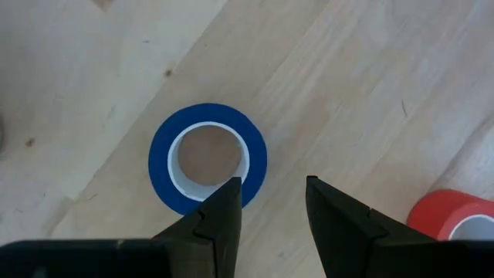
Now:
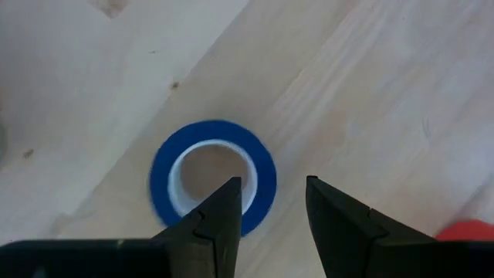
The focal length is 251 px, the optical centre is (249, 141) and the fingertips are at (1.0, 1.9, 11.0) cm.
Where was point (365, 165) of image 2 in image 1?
[349, 144]
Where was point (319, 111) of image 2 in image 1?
[304, 94]
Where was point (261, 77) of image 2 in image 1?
[249, 63]
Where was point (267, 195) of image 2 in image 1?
[258, 173]
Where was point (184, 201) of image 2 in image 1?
[181, 180]
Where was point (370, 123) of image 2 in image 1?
[353, 105]
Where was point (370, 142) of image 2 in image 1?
[353, 122]
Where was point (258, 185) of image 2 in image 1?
[250, 164]
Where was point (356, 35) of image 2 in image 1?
[337, 23]
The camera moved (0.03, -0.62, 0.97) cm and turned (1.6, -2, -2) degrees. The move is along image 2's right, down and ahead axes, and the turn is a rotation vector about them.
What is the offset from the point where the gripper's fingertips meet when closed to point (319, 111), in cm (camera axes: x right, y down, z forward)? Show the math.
In image 1: (304, 94)
Lens distortion: small
With the camera's turn undone = (304, 94) rotated by (-1.6, 2, 2) degrees = (314, 103)
Parallax in y = 103 - 111 = -8 px, too small to triangulate
Depth by eye ≈ 14.4 cm
Right of the camera = (x - centre x) · depth / focal length = (319 - 249) · 14.4 / 251 = 4.0 cm
Down from the camera = (y - centre y) · depth / focal length = (111 - 141) · 14.4 / 251 = -1.7 cm
From the fingertips = (right, down, depth) - fingertips = (4.0, -1.7, 14.4) - (1.0, 1.9, 11.0) = (3.0, -3.6, 3.4) cm
Would closing now pinch that exact spot? no
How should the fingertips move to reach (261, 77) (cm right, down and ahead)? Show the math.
In image 1: (249, 63)
Lens distortion: small
With the camera's turn undone = (249, 63) rotated by (-1.6, 2, 2) degrees = (260, 71)
Parallax in y = 71 - 77 = -6 px, too small to triangulate
Depth by eye ≈ 13.8 cm
Right of the camera = (x - centre x) · depth / focal length = (261 - 249) · 13.8 / 251 = 0.7 cm
Down from the camera = (y - centre y) · depth / focal length = (77 - 141) · 13.8 / 251 = -3.5 cm
From the fingertips = (right, down, depth) - fingertips = (0.7, -3.5, 13.8) - (1.0, 1.9, 11.0) = (-0.3, -5.4, 2.8) cm
Would closing now pinch that exact spot? no
